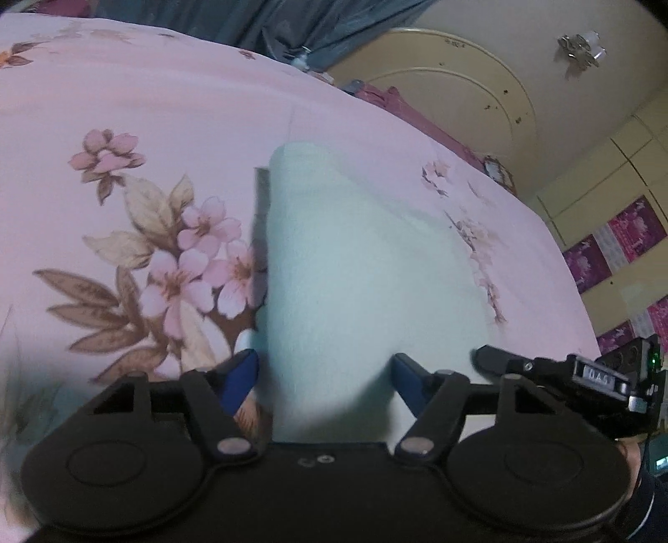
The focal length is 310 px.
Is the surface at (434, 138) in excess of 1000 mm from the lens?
Yep
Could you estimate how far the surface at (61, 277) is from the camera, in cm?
11
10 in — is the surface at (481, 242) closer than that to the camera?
Nope
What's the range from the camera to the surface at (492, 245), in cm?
43
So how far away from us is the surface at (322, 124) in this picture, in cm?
31
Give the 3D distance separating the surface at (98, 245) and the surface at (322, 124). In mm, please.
263
